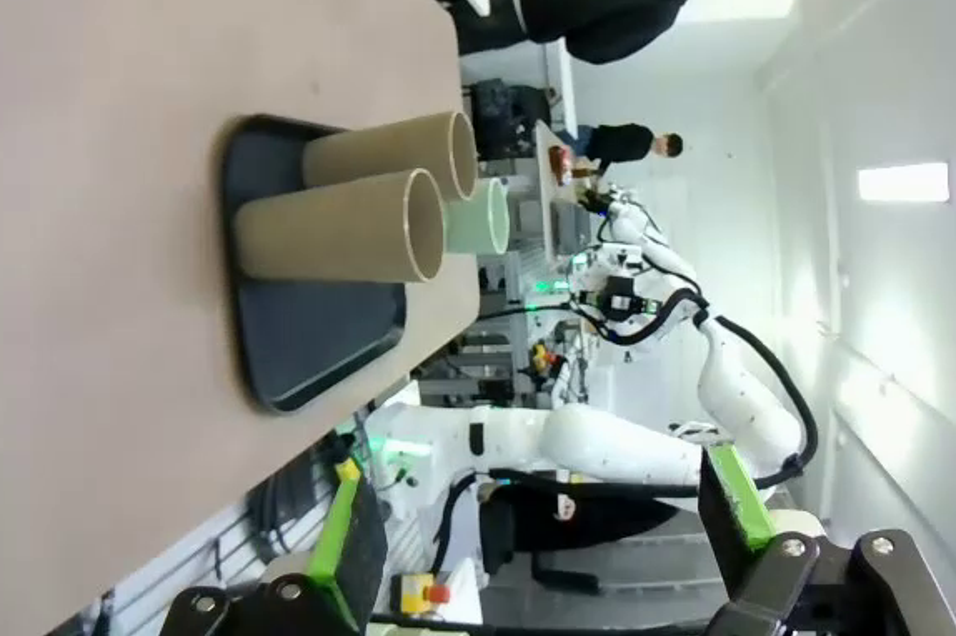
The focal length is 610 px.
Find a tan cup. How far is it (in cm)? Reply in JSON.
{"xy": [373, 228], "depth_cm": 42.0}
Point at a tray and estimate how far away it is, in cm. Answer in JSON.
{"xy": [303, 333], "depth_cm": 55.4}
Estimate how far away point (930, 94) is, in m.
2.492
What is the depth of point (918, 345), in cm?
276.8
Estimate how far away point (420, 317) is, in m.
0.865
